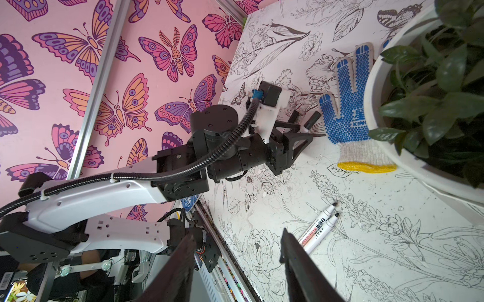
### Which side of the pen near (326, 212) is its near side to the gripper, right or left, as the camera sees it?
left

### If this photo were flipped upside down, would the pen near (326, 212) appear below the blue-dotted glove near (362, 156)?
no

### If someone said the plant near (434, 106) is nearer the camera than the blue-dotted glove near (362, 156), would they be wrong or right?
right

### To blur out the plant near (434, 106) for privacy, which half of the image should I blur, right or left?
right

